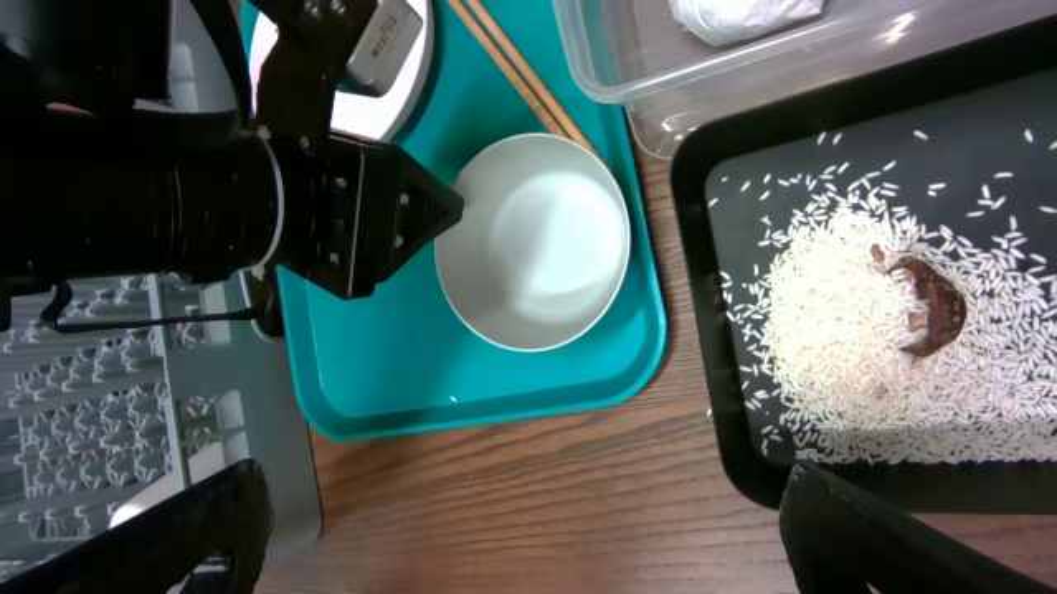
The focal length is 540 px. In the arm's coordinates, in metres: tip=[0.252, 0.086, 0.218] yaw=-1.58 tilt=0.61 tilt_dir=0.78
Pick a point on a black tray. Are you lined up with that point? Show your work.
Black tray: at (988, 487)
Where the gripper would land if it went straight down: (702, 359)
Gap right in the picture ≈ 0.121 m
Gap up in the picture ≈ -0.049 m
Picture right, in the arm's axes = (cos(yaw), sin(yaw)) = (cos(-1.58), sin(-1.58)) = (-0.009, -1.000)
Picture up, in the arm's axes = (-sin(yaw), cos(yaw)) = (1.000, -0.009)
Move = gap right * picture right + gap up * picture up = 0.121 * (-0.009, -1.000) + (-0.049) * (1.000, -0.009) = (-0.050, -0.121) m
Target = tip + move = (0.252, 0.086) + (-0.050, -0.121) = (0.202, -0.035) m
Length of the move = sqrt((-0.050)^2 + (-0.121)^2) = 0.131 m
Lined up (within 0.02 m)? 0.131 >= 0.02, so no
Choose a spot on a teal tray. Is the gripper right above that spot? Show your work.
Teal tray: at (398, 373)
Where the gripper would land if it went straight down: (702, 359)
Gap right in the picture ≈ -0.220 m
Gap up in the picture ≈ -0.028 m
Picture right, in the arm's axes = (cos(yaw), sin(yaw)) = (cos(-1.58), sin(-1.58)) = (-0.009, -1.000)
Picture up, in the arm's axes = (-sin(yaw), cos(yaw)) = (1.000, -0.009)
Move = gap right * picture right + gap up * picture up = -0.220 * (-0.009, -1.000) + (-0.028) * (1.000, -0.009) = (-0.026, 0.220) m
Target = tip + move = (0.252, 0.086) + (-0.026, 0.220) = (0.226, 0.306) m
Length of the move = sqrt((-0.026)^2 + 0.220^2) = 0.222 m
Lined up (within 0.02 m)? 0.222 >= 0.02, so no
